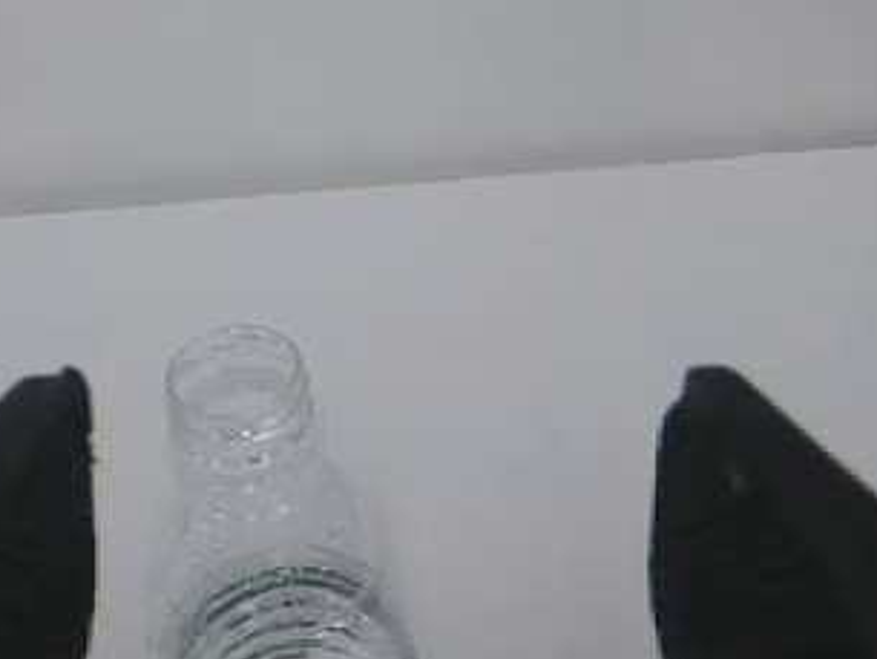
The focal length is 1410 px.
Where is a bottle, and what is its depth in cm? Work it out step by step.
Location: (274, 637)
Endpoints: (168, 595), (389, 595)
Apparent size = 389 - 168 = 221 px
Real size ≈ 4.9 cm
Depth = focal length * real size / apparent size = 1410 * 4.9 / 221 = 31.3 cm
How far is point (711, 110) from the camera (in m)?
0.615
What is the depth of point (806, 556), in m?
0.088
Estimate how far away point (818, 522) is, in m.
0.091
